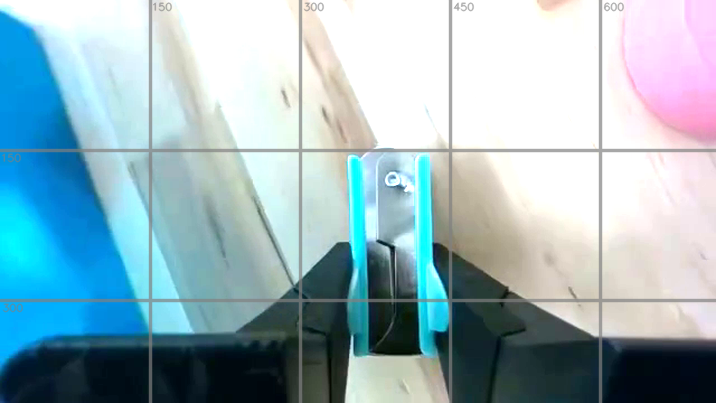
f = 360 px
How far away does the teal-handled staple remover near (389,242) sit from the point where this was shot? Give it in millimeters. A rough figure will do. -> 96 mm
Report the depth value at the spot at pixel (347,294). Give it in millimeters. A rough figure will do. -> 75 mm
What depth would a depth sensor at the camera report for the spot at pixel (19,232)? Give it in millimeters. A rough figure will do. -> 104 mm
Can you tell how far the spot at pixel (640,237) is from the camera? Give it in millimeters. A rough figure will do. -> 93 mm
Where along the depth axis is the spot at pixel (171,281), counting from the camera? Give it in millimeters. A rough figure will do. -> 121 mm
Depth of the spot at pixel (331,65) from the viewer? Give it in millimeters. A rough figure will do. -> 107 mm
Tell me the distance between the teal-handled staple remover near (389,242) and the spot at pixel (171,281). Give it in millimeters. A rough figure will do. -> 77 mm
